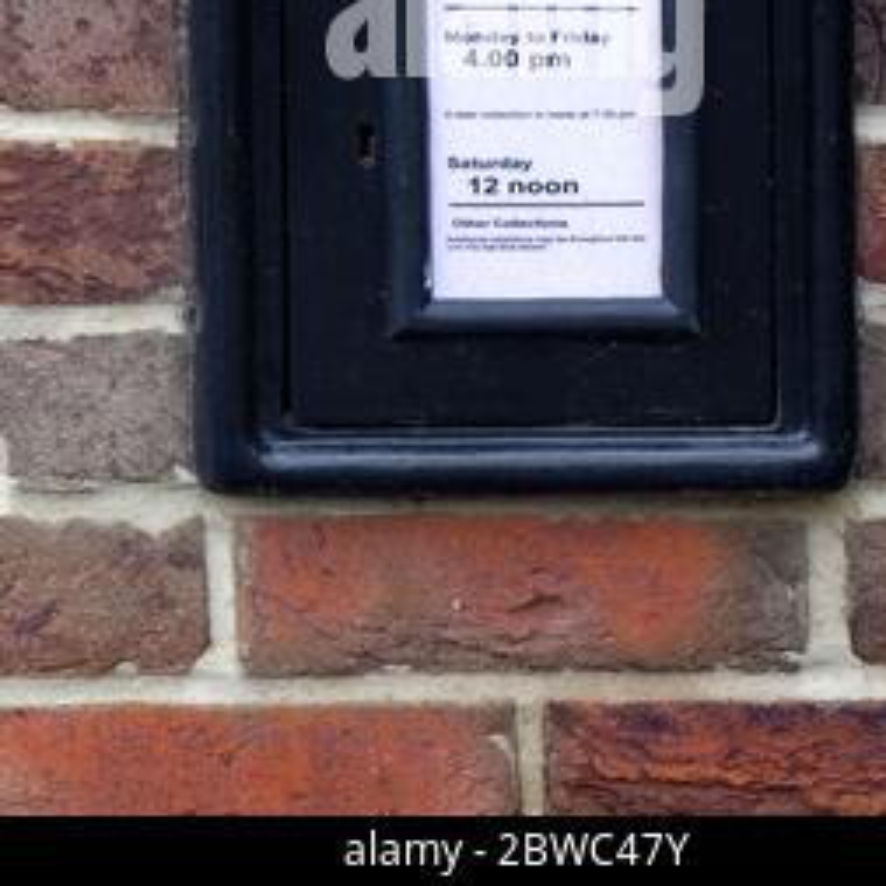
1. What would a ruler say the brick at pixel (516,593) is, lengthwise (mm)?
220
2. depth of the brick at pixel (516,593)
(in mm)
1541
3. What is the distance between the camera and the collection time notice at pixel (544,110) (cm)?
148.7
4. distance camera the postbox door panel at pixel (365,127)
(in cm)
149.0
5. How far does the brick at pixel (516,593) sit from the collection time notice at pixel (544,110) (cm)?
20.0
